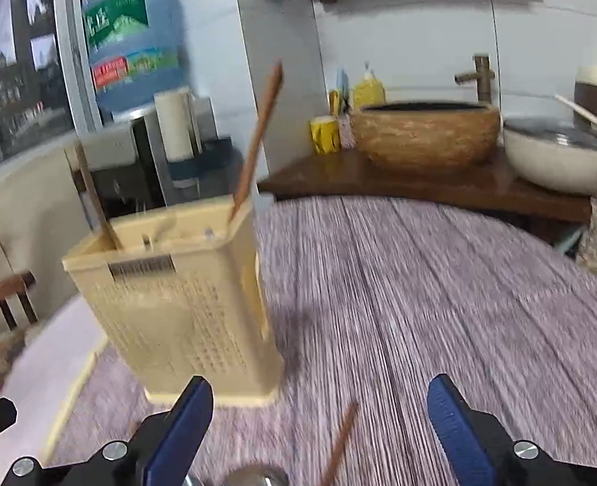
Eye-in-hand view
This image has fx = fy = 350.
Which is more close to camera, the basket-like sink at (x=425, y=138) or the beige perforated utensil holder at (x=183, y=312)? beige perforated utensil holder
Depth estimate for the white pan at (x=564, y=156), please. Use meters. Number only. 0.491
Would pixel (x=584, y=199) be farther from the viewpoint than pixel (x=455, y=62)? No
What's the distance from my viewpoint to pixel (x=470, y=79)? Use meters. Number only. 0.799
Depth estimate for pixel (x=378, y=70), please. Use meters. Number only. 1.031
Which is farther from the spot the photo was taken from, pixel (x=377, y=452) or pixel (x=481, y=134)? pixel (x=481, y=134)
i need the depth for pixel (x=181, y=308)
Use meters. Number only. 0.223
